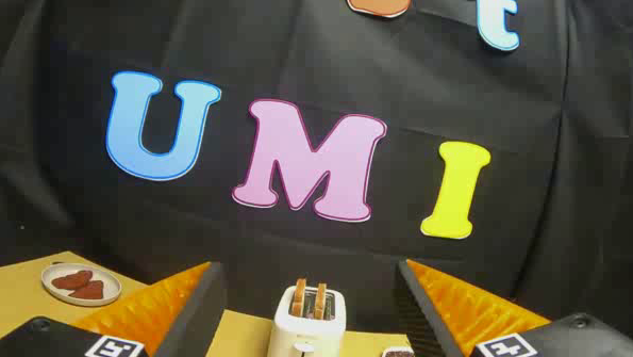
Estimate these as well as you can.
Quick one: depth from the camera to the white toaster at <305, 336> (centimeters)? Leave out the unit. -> 49.9
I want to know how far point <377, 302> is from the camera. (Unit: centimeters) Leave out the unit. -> 85.6
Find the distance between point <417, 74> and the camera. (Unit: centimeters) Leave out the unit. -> 85.0
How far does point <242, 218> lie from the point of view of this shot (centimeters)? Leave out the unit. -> 83.8
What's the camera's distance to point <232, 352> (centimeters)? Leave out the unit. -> 60.2
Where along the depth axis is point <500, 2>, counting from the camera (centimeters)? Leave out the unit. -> 85.5
